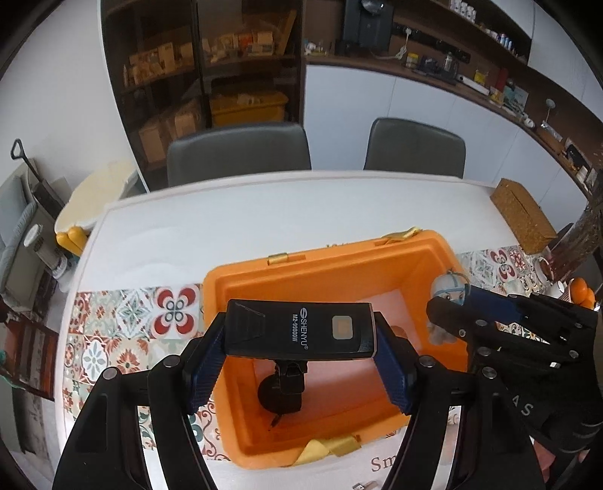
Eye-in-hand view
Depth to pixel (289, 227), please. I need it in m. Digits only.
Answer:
0.458
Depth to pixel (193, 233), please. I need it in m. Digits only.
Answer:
0.444
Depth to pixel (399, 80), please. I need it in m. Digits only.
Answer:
0.717
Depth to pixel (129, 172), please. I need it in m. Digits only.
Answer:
1.026
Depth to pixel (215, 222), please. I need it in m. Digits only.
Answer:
0.461
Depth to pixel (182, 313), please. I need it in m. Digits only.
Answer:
0.343
